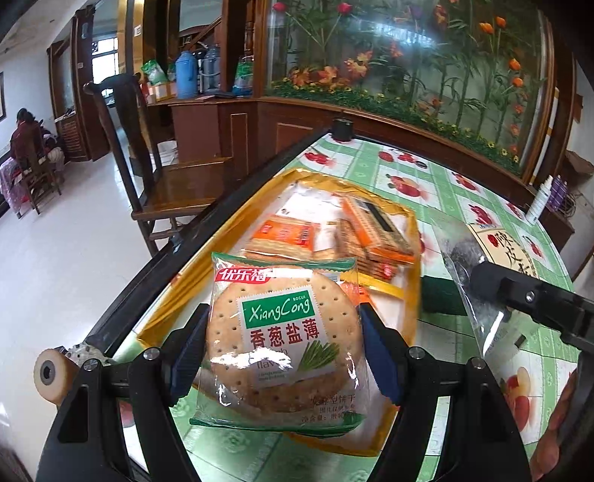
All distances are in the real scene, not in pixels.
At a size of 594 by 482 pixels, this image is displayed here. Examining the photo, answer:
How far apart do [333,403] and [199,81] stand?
1.77 metres

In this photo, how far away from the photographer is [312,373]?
88 mm

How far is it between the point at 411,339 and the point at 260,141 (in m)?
1.48

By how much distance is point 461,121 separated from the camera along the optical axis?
0.97 m

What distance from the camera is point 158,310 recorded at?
14.4cm

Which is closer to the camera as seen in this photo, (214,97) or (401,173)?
(401,173)

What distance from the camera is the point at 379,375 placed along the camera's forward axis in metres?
0.08

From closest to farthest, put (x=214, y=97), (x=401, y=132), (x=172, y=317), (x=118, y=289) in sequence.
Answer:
(x=172, y=317) < (x=118, y=289) < (x=401, y=132) < (x=214, y=97)

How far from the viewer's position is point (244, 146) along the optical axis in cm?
140.5

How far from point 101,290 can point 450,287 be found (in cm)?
146.6

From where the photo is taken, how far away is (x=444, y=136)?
3.385ft

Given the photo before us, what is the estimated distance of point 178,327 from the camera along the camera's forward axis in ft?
0.52

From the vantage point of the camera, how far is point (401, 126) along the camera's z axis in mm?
1062

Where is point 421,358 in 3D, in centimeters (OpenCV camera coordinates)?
(4.7, 4.3, 6.9)

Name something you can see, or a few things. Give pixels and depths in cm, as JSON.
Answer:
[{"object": "yellow tray", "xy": [408, 310], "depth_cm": 18.7}, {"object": "wooden chair", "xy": [152, 175], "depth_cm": 82.0}, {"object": "round cracker pack", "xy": [282, 337], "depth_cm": 9.6}]

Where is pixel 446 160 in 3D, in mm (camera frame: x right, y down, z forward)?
(865, -464, 1079)

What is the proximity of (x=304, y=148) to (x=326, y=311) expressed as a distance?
0.45 metres

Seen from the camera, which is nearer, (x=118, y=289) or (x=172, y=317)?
(x=172, y=317)
